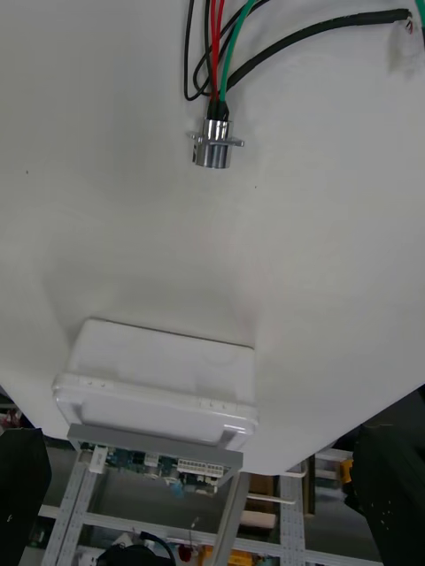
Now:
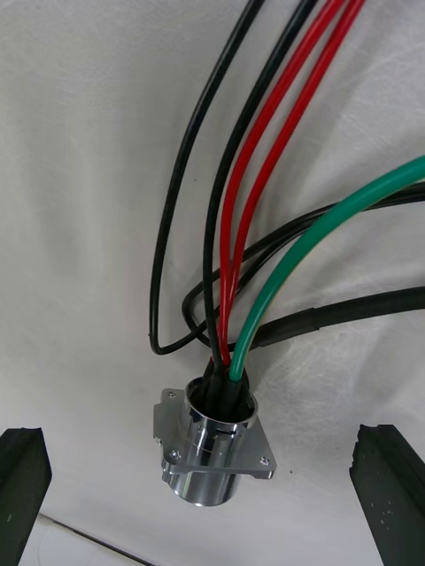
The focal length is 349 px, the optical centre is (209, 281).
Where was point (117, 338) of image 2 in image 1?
[158, 114]
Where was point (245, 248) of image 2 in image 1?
[219, 35]
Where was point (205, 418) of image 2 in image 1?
[213, 118]
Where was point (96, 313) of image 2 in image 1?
[145, 99]
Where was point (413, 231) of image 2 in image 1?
[284, 12]
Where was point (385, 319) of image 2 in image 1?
[282, 62]
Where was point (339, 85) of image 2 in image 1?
out of view
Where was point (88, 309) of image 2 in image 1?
[141, 98]
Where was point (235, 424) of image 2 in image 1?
[225, 120]
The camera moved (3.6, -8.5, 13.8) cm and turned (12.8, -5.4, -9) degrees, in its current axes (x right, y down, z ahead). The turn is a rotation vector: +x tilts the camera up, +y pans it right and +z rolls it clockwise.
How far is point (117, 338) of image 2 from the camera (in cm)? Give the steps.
Match in image 1: (158, 114)
Lens distortion: small
With the camera's turn undone = (158, 114) rotated by (-12.8, 5.4, 9) degrees = (213, 200)
Shift in y = 200 − 338 = -138 px
Pixels from centre = 200 − 281 = -81 px
Depth = (focal length × move down − pixels from centre × move ahead) ÷ shift = (349 × (-8.5) − (-81) × 13.8) ÷ (-138) = (-2966.5 − (-1117.8)) ÷ (-138) = -1848.7 ÷ (-138) = 13.4 cm
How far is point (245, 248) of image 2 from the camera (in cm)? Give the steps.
Match in image 1: (219, 35)
Lens distortion: too large to triangulate
Depth by eye ≈ 8.9 cm
